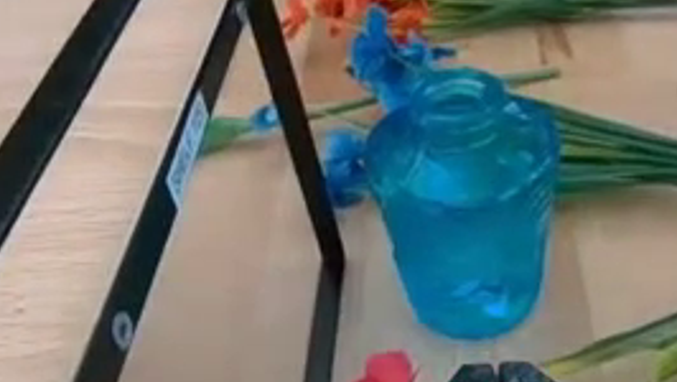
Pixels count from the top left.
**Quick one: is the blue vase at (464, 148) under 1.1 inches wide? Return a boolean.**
false

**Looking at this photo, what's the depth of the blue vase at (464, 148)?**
around 11.2 inches

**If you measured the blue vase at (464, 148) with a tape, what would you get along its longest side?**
around 4.1 inches

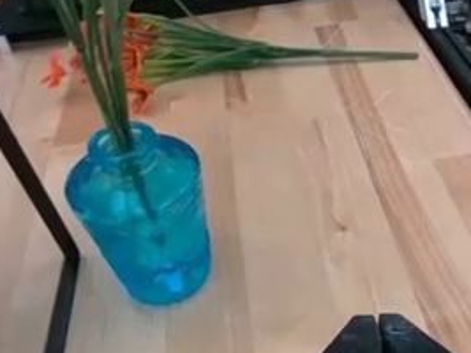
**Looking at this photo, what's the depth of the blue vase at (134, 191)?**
around 11.2 inches

